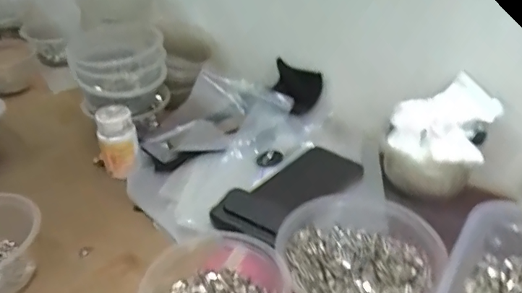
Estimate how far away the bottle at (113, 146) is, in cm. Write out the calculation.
Endpoints: (113, 104), (121, 179)
Physical span ≈ 9.2 cm
Span in pixels = √((121 - 113)² + (179 - 104)²) = 75 px
Focal length ≈ 480 px
Distance = focal length × physical span / span in pixels = 480 × 9.2 / 75 = 58.9 cm
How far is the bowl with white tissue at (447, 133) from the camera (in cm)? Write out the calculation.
Endpoints: (478, 84), (396, 187)
Physical span ≈ 15.2 cm
Span in pixels = √((478 - 396)² + (187 - 84)²) = 132 px
Distance = focal length × physical span / span in pixels = 480 × 15.2 / 132 = 55.3 cm
